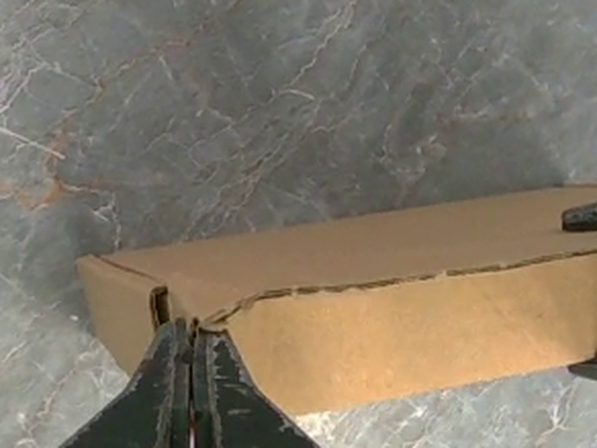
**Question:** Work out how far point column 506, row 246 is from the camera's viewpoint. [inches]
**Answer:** 8.0

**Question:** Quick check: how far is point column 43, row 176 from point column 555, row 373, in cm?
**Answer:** 22.6

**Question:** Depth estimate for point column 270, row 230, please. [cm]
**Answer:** 30.3

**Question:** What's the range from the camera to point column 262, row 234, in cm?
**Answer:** 29.0

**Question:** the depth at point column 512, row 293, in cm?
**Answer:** 18.2

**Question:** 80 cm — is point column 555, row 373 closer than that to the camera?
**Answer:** yes

